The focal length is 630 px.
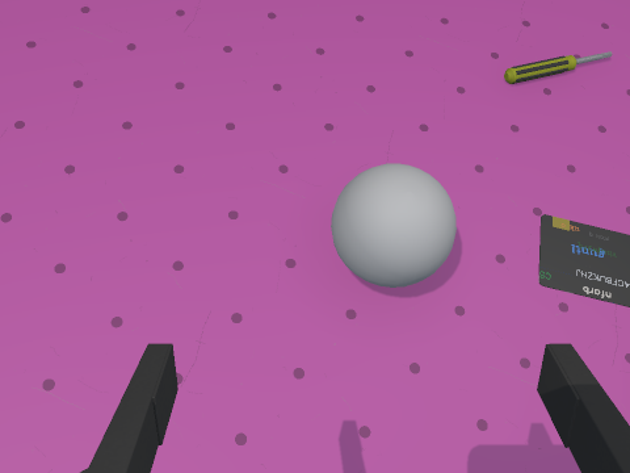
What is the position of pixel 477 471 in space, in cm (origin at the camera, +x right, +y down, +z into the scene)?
(9.0, 13.0, 35.2)

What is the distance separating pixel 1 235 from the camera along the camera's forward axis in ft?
1.22

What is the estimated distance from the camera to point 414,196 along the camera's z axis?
33.9 centimetres

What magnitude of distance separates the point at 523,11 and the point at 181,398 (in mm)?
407

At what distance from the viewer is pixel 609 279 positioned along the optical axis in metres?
0.42

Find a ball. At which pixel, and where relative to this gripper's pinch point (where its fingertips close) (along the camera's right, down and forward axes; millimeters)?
[394,225], offset (33, -35, 194)

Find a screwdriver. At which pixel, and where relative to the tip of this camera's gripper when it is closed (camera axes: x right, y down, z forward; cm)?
[547, 67], offset (16.7, -15.7, 33.9)

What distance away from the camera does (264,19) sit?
47.8cm

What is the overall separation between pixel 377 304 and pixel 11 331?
21.3cm

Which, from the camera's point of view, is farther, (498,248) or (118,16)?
(118,16)

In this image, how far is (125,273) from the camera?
0.37 meters

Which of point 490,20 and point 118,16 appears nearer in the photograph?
point 118,16

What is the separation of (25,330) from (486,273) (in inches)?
11.07

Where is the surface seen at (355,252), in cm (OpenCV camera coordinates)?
(2.2, 0.9, 34.9)

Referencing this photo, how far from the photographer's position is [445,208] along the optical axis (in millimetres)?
348

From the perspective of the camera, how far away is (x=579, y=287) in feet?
1.35

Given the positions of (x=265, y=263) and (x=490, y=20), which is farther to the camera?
(x=490, y=20)

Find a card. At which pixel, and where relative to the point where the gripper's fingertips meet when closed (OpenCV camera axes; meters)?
(603, 264), offset (0.181, -0.011, 0.281)

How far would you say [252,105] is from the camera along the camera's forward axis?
1.446 ft

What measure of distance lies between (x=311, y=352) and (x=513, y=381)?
0.12 meters
